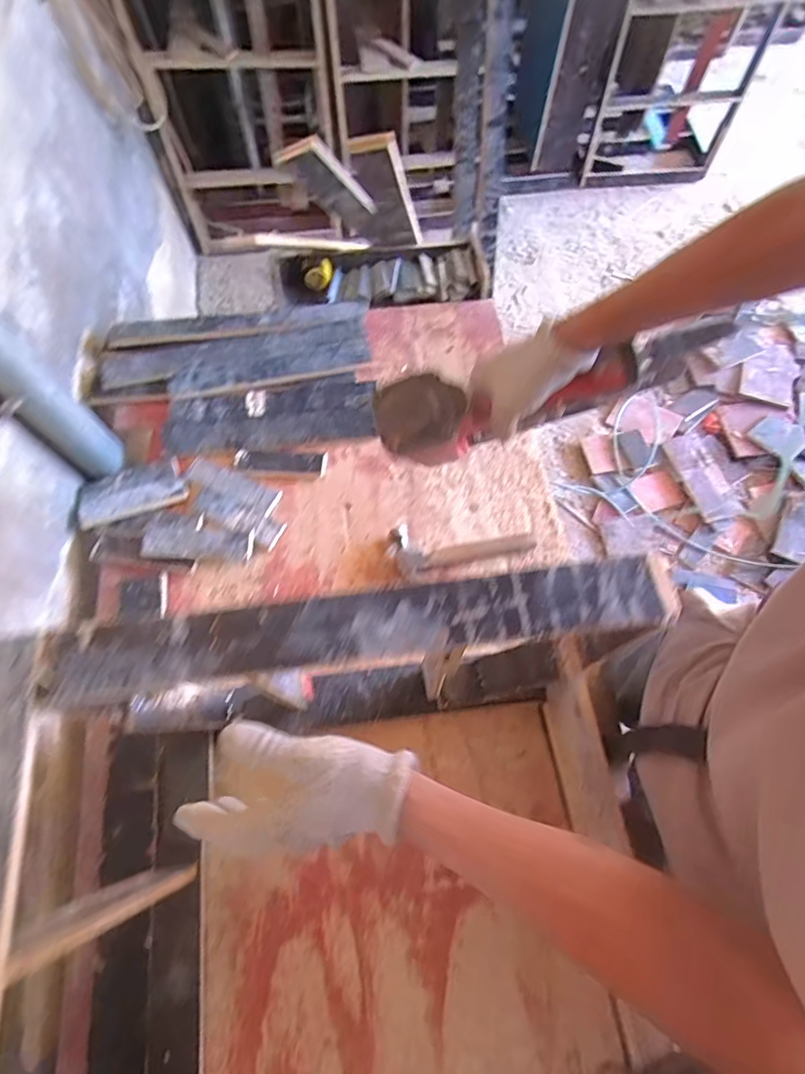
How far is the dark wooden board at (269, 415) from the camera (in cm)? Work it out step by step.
Edges: (161, 434), (372, 406)
True span ≈ 39.9 cm
Apparent span = √((372 - 161)² + (434 - 406)²) = 213 px
Focal length ≈ 520 px
Distance = focal length × true span / apparent span = 520 × 39.9 / 213 = 97.4 cm
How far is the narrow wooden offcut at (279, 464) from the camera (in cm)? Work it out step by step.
Edges: (232, 462), (327, 464)
True span ≈ 17.3 cm
Apparent span = √((327 - 232)² + (464 - 462)²) = 95 px
Distance = focal length × true span / apparent span = 520 × 17.3 / 95 = 94.7 cm
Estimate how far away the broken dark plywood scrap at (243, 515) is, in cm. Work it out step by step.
Edges: (191, 501), (278, 540)
True span ≈ 16.6 cm
Apparent span = √((278 - 191)² + (540 - 501)²) = 95 px
Distance = focal length × true span / apparent span = 520 × 16.6 / 95 = 90.9 cm
